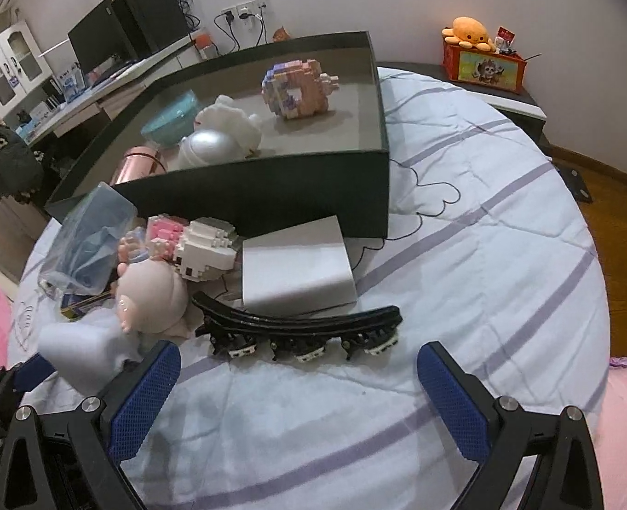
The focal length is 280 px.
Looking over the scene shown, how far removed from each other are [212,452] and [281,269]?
3.58 inches

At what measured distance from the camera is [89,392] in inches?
3.64

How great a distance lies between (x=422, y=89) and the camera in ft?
0.75

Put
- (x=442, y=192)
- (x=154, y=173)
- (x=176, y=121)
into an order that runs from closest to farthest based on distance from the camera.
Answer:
(x=442, y=192)
(x=154, y=173)
(x=176, y=121)

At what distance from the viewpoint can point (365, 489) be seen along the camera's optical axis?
0.267 ft

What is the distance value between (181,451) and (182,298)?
3.04 inches

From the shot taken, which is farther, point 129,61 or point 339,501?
point 129,61

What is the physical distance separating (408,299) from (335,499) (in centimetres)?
9.4

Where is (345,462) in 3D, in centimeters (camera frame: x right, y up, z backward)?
(1.4, -8.2, -9.0)

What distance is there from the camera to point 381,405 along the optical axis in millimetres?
101

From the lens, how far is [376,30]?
92.0 centimetres

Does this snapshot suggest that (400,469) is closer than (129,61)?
Yes

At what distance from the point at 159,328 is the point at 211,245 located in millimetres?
49

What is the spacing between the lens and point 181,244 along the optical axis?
0.13 meters

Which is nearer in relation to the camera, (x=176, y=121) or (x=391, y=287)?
(x=391, y=287)

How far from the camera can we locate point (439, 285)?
4.96 inches

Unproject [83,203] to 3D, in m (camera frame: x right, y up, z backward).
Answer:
(-0.135, 0.032, -0.124)

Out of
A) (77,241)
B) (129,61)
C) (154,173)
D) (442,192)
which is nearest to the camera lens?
(77,241)

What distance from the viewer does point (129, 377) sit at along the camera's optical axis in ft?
0.24

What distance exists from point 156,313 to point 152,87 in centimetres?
32.9

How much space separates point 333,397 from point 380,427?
0.078ft

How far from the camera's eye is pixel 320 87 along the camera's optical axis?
20.5 centimetres

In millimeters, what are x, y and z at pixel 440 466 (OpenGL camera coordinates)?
(52, -82, -80)
